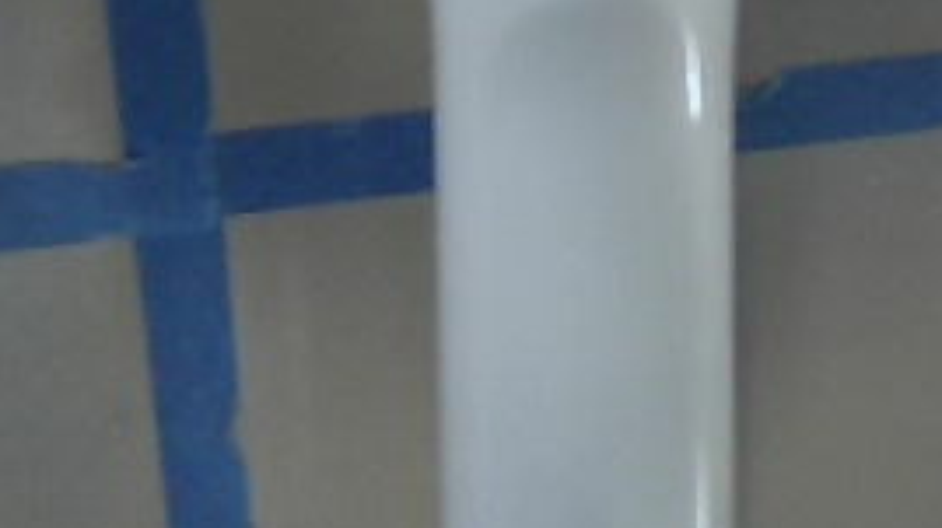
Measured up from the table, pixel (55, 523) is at zero inches.
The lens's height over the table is seven inches.
